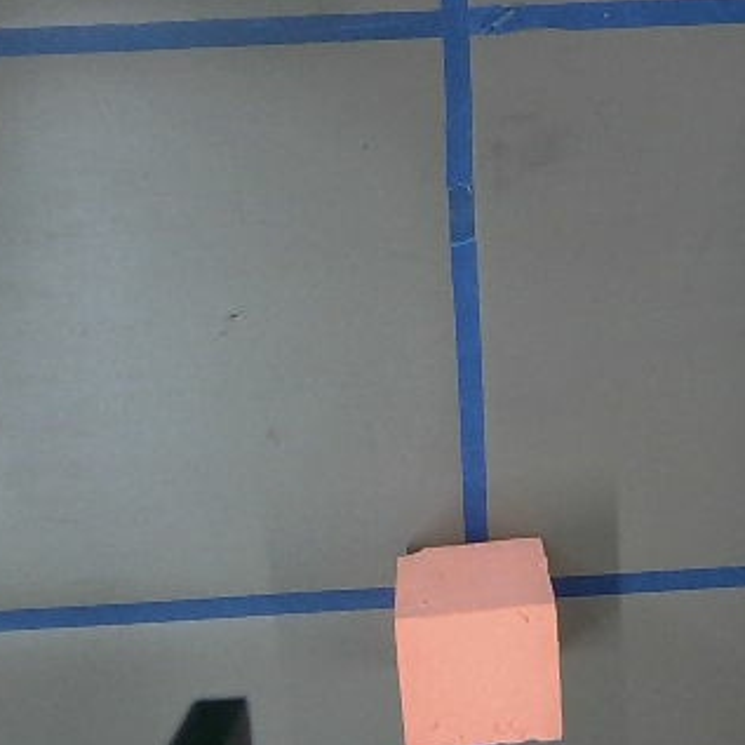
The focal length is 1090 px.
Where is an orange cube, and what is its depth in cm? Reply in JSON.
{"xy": [478, 628], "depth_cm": 40.8}
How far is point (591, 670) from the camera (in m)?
0.485
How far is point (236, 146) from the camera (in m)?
0.417
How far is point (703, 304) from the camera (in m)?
0.443
